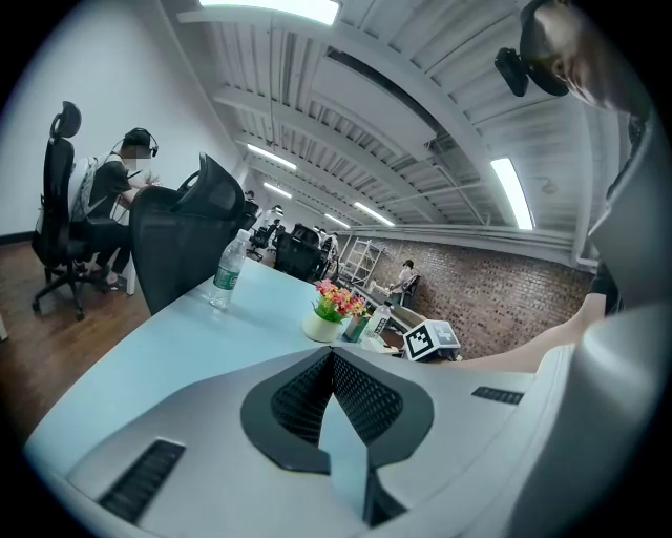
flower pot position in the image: (333, 312)
